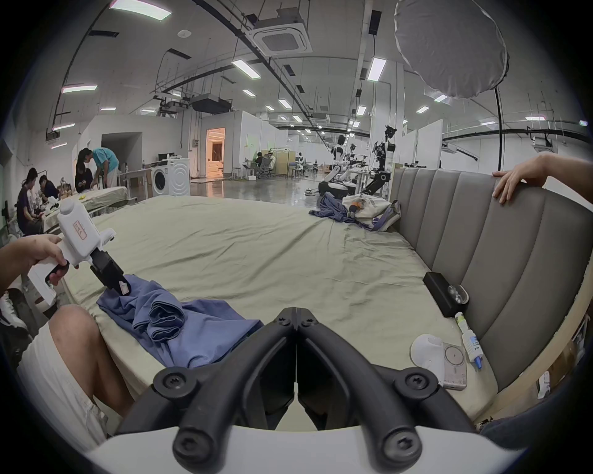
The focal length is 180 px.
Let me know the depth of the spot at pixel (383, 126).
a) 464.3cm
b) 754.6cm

a

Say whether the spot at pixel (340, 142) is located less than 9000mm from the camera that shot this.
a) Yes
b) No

a

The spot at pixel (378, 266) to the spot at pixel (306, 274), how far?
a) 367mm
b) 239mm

b

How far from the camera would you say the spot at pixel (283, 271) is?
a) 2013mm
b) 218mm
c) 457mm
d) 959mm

c

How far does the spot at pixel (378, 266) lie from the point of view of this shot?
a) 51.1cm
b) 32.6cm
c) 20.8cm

a

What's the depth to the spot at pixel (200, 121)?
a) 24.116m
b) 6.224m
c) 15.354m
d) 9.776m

b

